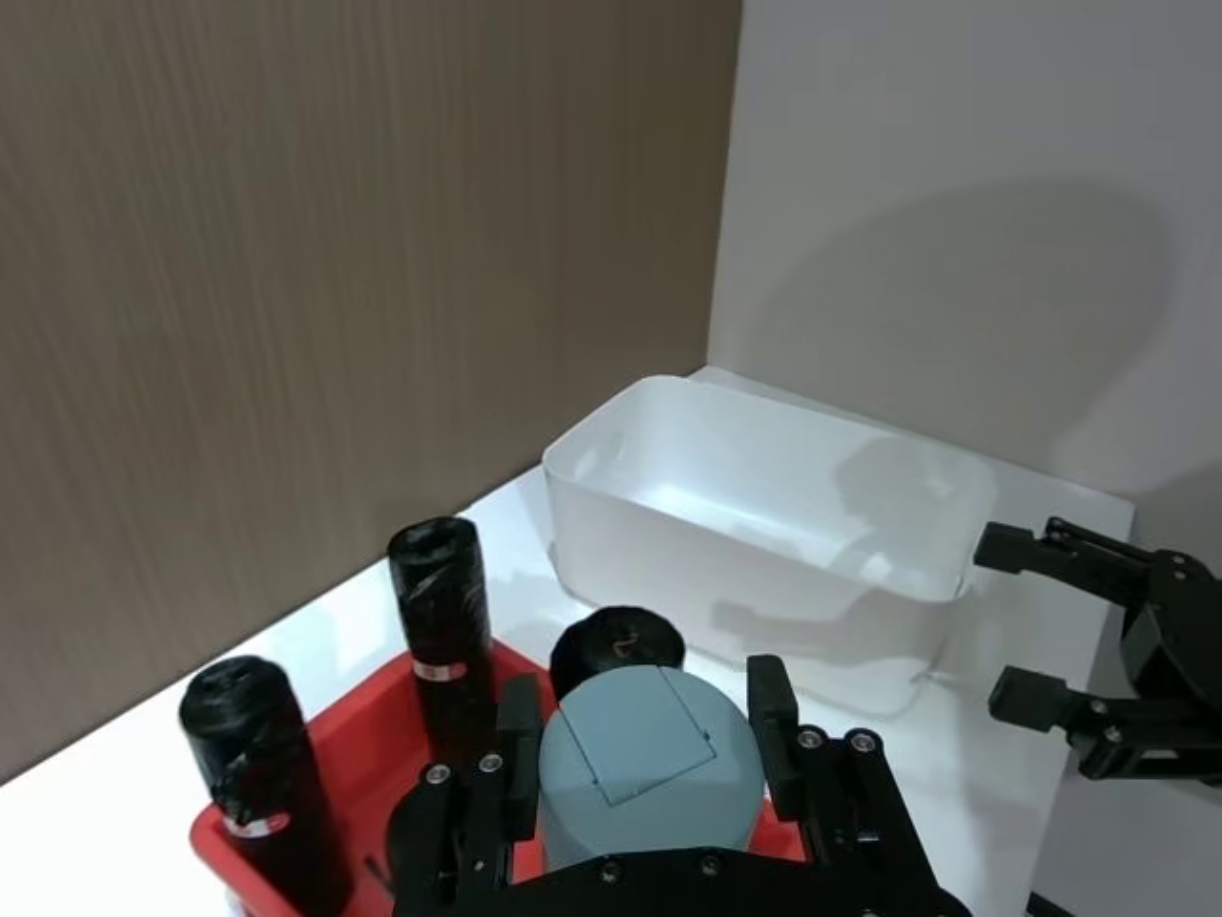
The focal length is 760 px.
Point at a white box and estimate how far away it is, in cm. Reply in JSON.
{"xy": [804, 535], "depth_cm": 66.2}
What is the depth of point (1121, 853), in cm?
87.5
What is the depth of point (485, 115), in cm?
56.0
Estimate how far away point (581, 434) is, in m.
0.599
